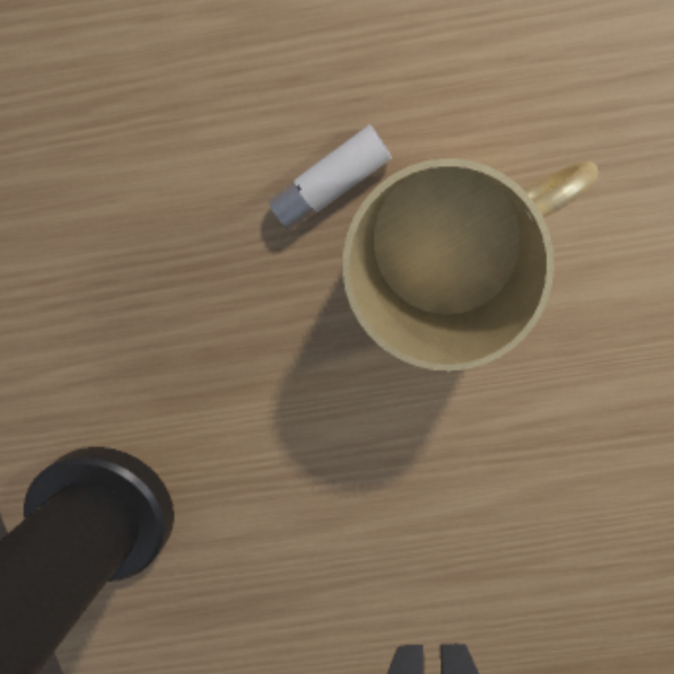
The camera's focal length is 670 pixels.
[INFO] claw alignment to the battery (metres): 0.049 left and 0.033 up
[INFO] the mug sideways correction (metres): 0.020 right
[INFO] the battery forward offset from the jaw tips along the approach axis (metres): 0.305
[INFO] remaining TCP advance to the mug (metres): 0.315
